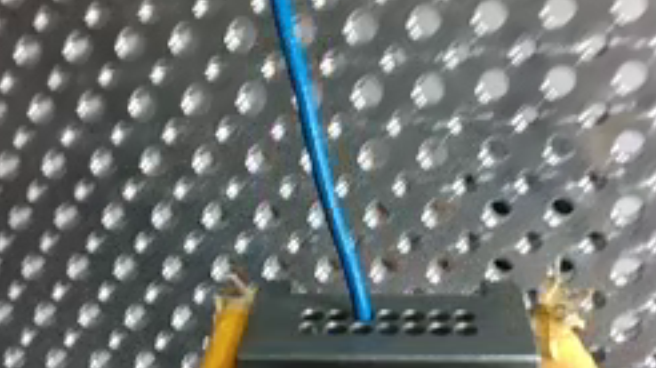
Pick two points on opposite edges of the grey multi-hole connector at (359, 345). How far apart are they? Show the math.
Real size ~ 4.5 cm
Edge pixels: (241, 345), (534, 345)
Apparent size = 534 - 241 = 293 px
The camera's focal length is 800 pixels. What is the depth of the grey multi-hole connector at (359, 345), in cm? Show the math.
Depth = focal length * real size / apparent size = 800 * 4.5 / 293 = 12.3 cm
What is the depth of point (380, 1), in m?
0.24
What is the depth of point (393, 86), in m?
0.25
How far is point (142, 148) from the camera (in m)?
0.28
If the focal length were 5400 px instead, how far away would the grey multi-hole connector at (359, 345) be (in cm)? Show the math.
Depth = focal length * real size / apparent size = 5400 * 4.5 / 293 = 82.9 cm
